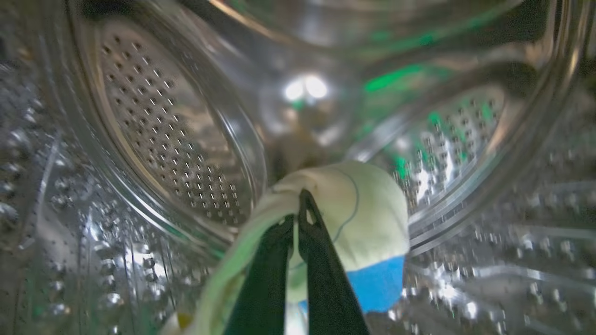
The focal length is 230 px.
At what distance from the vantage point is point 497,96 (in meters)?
0.238

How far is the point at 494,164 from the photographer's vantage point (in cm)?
25.8

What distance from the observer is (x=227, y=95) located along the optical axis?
25.4 cm

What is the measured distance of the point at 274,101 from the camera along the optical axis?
0.263 m

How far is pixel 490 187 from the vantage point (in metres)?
0.263

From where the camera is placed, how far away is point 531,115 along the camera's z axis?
22.5 centimetres

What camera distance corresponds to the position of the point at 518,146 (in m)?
0.238

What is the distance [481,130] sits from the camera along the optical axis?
249mm

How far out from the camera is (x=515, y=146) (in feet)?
0.790
